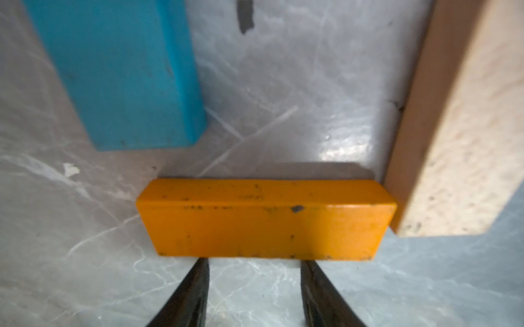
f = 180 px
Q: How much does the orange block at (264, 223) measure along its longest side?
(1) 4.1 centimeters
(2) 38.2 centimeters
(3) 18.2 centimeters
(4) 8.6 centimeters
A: (4)
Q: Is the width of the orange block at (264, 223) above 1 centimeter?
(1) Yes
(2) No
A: (1)
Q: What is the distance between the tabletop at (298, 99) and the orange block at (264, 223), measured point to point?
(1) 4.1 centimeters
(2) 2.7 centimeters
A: (1)
